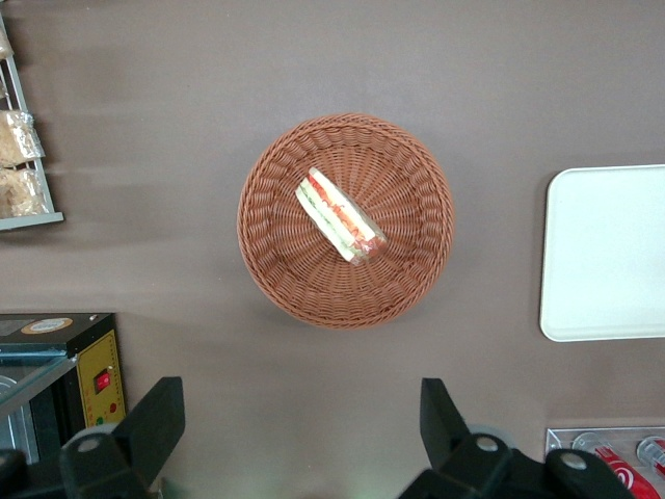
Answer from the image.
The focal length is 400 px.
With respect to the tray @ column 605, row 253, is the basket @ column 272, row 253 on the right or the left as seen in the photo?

left

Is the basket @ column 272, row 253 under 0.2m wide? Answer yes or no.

no

